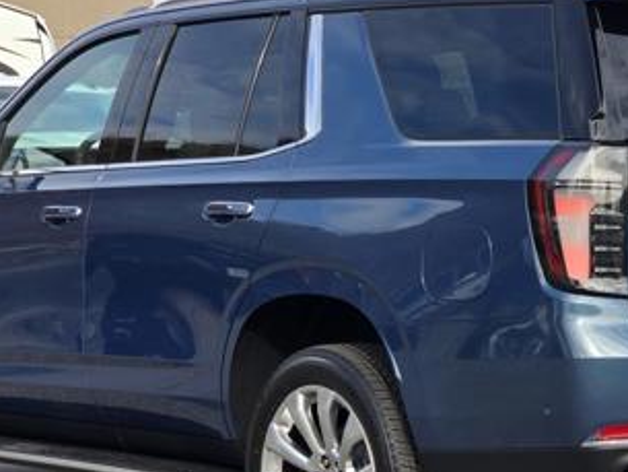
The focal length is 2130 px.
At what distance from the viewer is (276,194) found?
6.53m

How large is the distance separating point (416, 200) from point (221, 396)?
3.68 ft

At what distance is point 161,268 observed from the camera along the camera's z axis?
6936mm

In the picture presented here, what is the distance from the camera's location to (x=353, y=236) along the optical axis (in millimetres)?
6186

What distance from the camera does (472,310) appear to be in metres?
5.80

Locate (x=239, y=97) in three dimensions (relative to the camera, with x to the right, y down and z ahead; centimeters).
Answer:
(-24, -45, 695)

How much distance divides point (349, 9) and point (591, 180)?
4.25 feet

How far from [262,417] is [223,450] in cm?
42

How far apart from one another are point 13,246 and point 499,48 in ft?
7.61

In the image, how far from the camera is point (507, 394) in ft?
18.9

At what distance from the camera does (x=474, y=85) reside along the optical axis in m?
6.12

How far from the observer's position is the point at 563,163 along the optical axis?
5.68m

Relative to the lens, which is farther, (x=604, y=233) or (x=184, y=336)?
(x=184, y=336)

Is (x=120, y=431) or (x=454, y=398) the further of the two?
(x=120, y=431)

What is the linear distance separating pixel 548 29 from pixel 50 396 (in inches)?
99.3

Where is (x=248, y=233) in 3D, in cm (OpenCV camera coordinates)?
(-20, -1, 659)

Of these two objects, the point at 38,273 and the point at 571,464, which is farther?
the point at 38,273

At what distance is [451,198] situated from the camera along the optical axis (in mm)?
5912

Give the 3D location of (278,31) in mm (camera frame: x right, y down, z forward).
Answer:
(-112, -655, 6891)

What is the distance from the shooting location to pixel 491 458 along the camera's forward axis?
580 cm

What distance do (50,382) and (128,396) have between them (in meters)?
0.49
